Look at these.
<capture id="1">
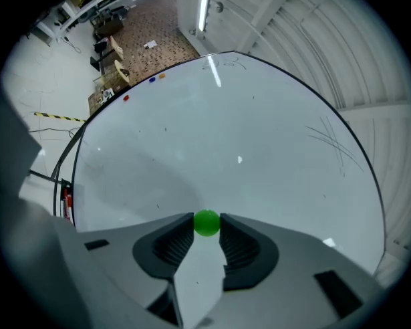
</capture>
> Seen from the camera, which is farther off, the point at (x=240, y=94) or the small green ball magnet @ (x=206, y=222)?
The point at (x=240, y=94)
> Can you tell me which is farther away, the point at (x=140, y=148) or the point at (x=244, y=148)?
The point at (x=140, y=148)
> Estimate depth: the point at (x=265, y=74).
22.3 cm
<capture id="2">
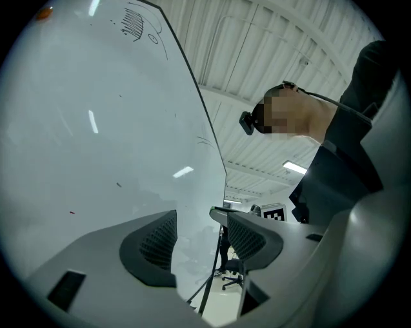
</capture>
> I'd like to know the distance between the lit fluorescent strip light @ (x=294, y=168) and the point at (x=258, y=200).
311.5 cm
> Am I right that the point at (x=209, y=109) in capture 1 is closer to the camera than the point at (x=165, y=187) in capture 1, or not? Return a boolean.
False
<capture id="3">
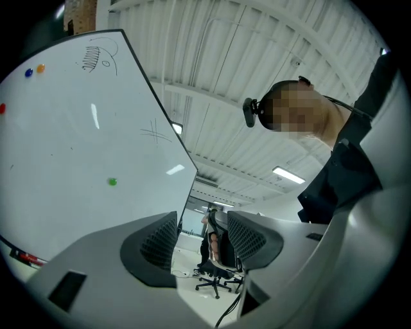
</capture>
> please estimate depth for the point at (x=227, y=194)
413.7 cm
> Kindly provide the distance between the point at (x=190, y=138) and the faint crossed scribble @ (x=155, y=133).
182.9 cm
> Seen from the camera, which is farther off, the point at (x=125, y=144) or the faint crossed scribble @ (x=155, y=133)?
The faint crossed scribble @ (x=155, y=133)
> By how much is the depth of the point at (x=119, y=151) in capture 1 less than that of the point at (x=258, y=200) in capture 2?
418.7 cm
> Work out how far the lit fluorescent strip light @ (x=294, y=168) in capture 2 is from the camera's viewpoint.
183.7 cm
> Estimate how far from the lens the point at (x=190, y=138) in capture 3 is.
225.2 cm
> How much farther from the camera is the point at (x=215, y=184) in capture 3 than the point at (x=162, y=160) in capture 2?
346.9 cm
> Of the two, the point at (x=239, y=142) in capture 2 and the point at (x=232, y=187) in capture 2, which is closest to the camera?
The point at (x=239, y=142) in capture 2
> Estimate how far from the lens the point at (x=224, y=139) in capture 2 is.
209.3 cm
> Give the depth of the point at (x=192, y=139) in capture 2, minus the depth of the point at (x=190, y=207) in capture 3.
-364.5 cm
